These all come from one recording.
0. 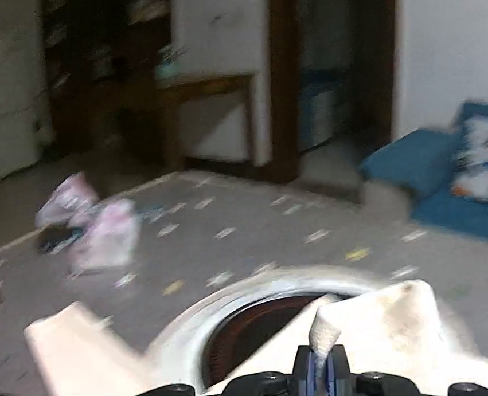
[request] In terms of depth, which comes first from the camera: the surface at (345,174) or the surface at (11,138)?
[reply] The surface at (345,174).
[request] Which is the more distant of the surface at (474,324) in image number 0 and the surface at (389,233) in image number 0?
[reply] The surface at (389,233) in image number 0.
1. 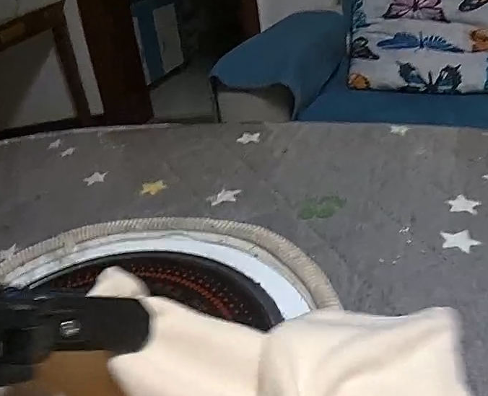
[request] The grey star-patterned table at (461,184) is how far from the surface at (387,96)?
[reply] Approx. 1.19 m.
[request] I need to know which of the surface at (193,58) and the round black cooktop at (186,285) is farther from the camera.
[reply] The surface at (193,58).
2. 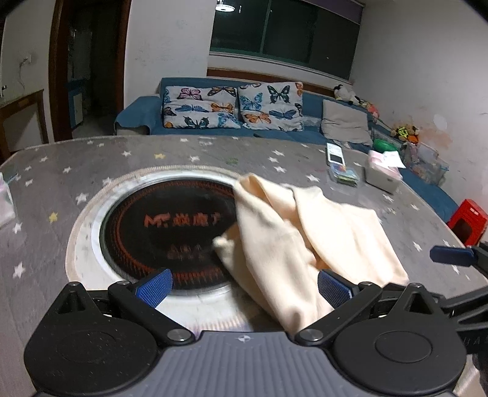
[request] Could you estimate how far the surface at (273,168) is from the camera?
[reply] Approx. 0.46 m.
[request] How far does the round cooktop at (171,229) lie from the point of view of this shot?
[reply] Approx. 0.29 m.
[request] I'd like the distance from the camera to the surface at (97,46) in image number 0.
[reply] Approx. 3.68 m.
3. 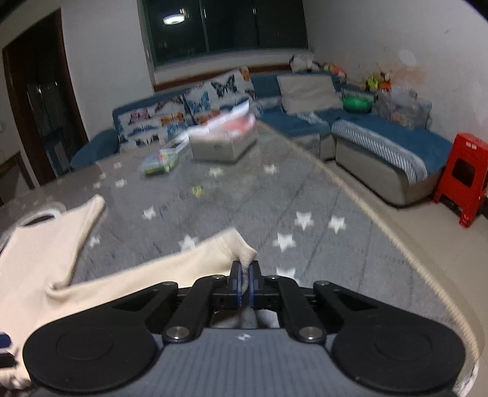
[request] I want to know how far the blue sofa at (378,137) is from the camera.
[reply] Approx. 1.18 m.
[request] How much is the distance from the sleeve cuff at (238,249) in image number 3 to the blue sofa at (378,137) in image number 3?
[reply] Approx. 1.41 m.
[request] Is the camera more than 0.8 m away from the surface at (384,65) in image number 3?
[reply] Yes.
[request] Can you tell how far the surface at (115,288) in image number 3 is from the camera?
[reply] Approx. 0.17 m.
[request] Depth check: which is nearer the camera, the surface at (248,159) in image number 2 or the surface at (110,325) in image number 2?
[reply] The surface at (110,325) in image number 2.
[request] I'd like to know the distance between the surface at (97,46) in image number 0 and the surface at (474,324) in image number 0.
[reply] Approx. 3.99 m.
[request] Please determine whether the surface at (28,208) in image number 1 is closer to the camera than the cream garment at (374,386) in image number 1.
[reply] No.
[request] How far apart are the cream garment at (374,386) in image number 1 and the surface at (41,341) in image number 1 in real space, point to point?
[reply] Approx. 0.10 m.
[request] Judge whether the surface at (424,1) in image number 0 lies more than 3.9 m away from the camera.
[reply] No.
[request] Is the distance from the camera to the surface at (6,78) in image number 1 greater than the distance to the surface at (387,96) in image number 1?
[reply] Yes.
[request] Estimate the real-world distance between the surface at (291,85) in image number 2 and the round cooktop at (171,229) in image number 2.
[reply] Approx. 2.00 m.
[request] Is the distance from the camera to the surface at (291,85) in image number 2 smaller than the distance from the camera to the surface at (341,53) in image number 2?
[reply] Yes.
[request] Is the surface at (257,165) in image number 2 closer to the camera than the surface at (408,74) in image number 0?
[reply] Yes.
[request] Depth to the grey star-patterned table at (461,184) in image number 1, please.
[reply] Approx. 0.37 m.
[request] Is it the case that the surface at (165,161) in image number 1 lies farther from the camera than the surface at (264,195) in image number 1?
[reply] Yes.
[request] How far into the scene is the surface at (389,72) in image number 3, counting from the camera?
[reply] Approx. 1.46 m.
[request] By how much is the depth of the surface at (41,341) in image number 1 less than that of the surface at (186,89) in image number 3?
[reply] 1.64 m.
